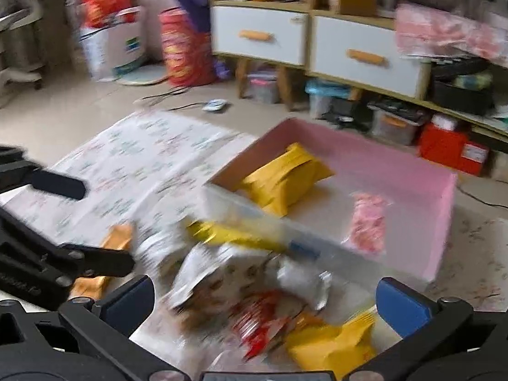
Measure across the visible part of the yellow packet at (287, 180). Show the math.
Actual size ~ 5.6 cm
Edge pixels: (271, 161), (301, 197)
Size in the image = sqrt((301 - 271)**2 + (197 - 161)**2) = 47 px
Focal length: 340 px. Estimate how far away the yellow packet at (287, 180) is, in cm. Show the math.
Depth = focal length * actual size / size in the image = 340 * 5.6 / 47 = 40.5 cm
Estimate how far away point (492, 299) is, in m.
0.298
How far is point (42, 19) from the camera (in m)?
1.686
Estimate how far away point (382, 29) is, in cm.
88.2
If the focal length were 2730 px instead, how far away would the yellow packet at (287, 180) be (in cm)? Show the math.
Depth = focal length * actual size / size in the image = 2730 * 5.6 / 47 = 325.3 cm
